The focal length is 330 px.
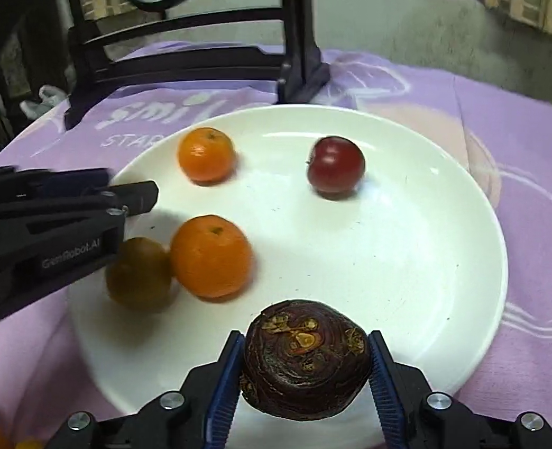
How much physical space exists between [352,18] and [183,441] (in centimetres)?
97.9

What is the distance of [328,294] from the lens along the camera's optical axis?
0.170 m

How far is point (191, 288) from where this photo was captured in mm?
159

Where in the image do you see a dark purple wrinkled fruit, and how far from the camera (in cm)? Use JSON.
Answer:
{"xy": [305, 367], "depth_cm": 9.4}

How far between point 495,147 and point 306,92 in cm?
19.5

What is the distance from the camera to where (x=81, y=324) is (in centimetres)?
13.9

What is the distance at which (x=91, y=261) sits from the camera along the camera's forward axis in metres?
0.099

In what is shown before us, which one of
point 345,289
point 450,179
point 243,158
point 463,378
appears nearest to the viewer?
point 463,378

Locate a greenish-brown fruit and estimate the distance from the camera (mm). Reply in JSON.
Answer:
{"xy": [140, 273], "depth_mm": 153}

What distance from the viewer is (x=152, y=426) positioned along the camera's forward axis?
61 mm

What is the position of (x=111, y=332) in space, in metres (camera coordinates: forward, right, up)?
(0.148, -0.087, -0.054)

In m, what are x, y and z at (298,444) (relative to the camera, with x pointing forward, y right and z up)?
(0.098, 0.007, -0.079)

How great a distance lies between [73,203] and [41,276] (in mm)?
38

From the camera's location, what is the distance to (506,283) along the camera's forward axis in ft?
0.419

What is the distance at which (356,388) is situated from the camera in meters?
0.094

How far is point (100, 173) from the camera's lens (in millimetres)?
183

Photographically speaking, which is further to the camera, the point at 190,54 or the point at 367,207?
the point at 190,54

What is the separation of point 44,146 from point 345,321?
462 mm

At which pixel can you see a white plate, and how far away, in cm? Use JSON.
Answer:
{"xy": [411, 240], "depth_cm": 18.7}

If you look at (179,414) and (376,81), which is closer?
(179,414)
